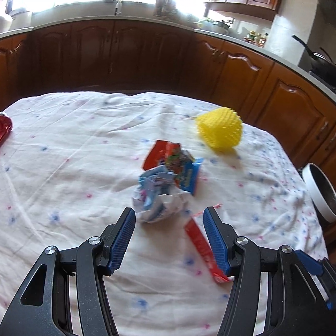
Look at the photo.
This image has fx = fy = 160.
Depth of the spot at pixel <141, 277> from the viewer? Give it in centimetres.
13.4 centimeters

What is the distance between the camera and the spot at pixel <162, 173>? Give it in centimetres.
17.2 centimeters

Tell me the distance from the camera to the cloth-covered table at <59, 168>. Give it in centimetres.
19.7 centimeters

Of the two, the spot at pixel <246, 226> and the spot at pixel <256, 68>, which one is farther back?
the spot at pixel <256, 68>

